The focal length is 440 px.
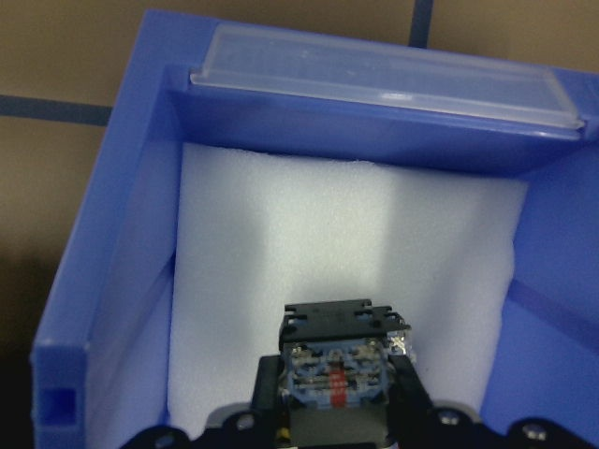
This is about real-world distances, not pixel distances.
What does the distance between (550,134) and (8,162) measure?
253 millimetres

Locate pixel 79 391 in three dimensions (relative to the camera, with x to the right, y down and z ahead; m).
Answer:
(-0.052, 0.039, 0.102)

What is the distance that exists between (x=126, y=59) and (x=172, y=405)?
0.174 m

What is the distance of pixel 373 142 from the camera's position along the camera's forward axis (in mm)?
193

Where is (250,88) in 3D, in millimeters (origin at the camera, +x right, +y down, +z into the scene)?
(-19, -50, 160)

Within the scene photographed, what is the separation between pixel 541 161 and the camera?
0.204 meters

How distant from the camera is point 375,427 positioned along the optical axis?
0.436 feet

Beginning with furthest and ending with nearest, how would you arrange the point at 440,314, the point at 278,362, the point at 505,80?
the point at 440,314
the point at 505,80
the point at 278,362

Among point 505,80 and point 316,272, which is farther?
point 316,272

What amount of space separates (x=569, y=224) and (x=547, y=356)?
0.062 meters

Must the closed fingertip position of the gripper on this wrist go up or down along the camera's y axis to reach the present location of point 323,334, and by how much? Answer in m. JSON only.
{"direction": "up", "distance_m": 0.018}

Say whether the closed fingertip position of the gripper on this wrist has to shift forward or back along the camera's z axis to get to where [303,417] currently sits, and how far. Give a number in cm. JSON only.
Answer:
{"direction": "back", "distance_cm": 3.0}

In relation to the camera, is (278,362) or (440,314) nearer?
(278,362)

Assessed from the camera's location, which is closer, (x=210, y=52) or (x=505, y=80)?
(x=210, y=52)

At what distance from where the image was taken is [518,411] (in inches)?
8.48

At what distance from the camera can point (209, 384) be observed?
0.220m

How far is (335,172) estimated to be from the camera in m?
0.207

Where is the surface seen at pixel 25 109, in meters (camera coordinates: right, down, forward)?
(-0.136, -0.057, 0.213)

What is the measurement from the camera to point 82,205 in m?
0.119

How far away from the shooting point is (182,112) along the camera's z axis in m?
0.172

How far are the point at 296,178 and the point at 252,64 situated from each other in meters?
0.059

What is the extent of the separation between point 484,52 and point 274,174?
133mm

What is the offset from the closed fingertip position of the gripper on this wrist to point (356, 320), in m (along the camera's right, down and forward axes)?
(0.009, -0.021, 0.008)

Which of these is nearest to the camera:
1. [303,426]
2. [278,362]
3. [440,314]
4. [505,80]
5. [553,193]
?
[303,426]

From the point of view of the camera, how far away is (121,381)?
5.22 inches

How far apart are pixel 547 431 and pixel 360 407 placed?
0.165 ft

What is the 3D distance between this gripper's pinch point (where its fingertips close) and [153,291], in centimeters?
7.6
